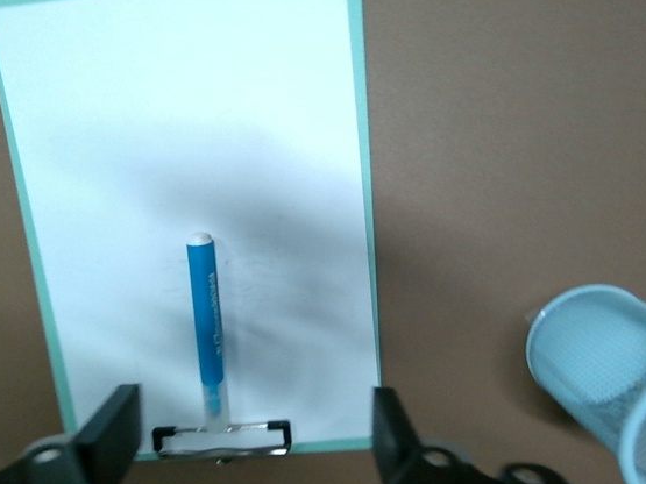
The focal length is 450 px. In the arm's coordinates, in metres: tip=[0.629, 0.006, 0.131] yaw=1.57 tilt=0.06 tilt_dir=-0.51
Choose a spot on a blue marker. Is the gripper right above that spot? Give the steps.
Blue marker: at (200, 248)
Where the gripper would land: (277, 298)
Offset right in the picture ≈ -0.045 m
Offset up in the picture ≈ 0.036 m
Picture right, in the arm's axes = (cos(yaw), sin(yaw)) = (cos(1.57), sin(1.57)) = (0.001, 1.000)
Picture up, in the arm's axes = (-sin(yaw), cos(yaw)) = (-1.000, 0.001)
Move = offset right · picture right + offset up · picture up = -0.045 · (0.001, 1.000) + 0.036 · (-1.000, 0.001) = (-0.036, -0.045) m
Goal = tip + move = (0.629, 0.006) + (-0.036, -0.045) = (0.593, -0.039) m
Distance to move = √((-0.036)² + (-0.045)²) = 0.058 m
Lined up (within 0.02 m)? 0.058 ≥ 0.02, so no
